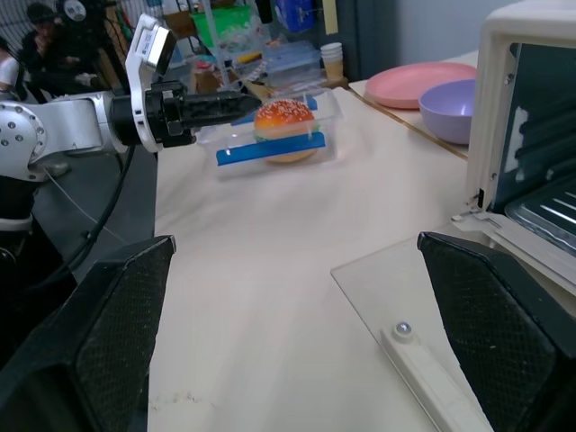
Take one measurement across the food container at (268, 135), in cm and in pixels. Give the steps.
True size: about 17.9 cm
Endpoints: (204, 149), (335, 122)
Size in pixels = sqrt((335 - 204)^2 + (149 - 122)^2) = 134 px
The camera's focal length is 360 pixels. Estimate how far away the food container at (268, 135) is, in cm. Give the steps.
Distance = focal length * true size / size in pixels = 360 * 17.9 / 134 = 48.1 cm
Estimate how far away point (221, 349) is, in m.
0.28
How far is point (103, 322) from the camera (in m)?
0.06
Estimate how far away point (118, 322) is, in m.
0.07
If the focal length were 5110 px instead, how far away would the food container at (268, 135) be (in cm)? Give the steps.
Distance = focal length * true size / size in pixels = 5110 * 17.9 / 134 = 682.6 cm
